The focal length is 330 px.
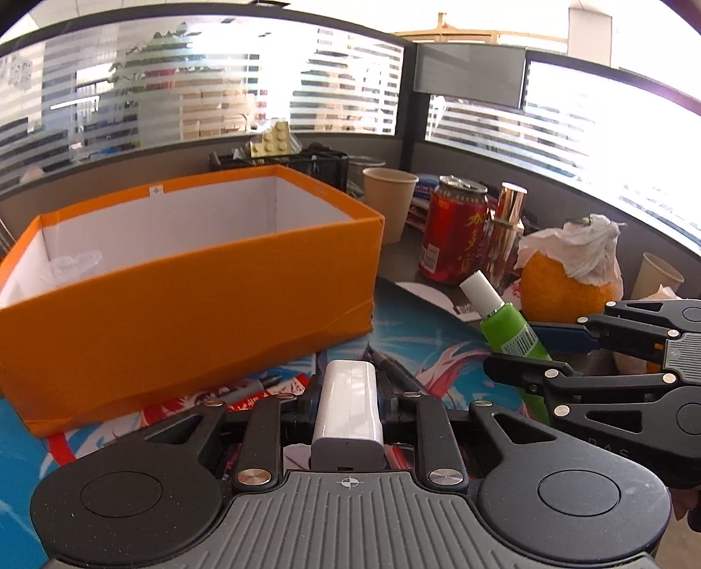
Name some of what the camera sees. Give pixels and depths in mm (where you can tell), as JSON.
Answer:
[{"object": "crumpled clear wrapper", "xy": [75, 267]}, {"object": "mat", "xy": [430, 346], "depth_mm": 273}, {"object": "metallic bottle", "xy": [504, 237], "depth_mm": 326}, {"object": "white charger block", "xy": [349, 405], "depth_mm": 108}, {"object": "open orange box", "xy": [184, 280], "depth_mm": 157}]

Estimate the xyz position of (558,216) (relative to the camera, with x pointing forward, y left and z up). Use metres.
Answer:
(0.444, -0.335, 0.139)

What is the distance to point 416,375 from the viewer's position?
0.243 metres

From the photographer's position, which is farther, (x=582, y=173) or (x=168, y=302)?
(x=582, y=173)

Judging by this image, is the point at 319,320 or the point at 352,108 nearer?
the point at 319,320

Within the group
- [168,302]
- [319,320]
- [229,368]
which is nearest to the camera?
[168,302]

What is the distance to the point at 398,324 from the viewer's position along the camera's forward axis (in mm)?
293

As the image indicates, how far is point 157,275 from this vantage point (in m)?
0.147

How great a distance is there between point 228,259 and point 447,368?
183 mm

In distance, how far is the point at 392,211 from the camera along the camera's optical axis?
0.422 meters

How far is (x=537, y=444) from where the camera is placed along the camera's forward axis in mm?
64

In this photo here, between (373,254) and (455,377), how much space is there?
0.378 feet

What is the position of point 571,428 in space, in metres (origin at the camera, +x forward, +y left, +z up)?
(0.110, -0.094, -0.055)

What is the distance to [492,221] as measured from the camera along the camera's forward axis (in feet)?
1.071

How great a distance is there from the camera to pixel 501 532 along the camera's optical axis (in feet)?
0.139

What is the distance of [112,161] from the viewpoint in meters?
0.324

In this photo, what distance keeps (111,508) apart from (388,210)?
1.393 feet

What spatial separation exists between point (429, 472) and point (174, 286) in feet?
0.497
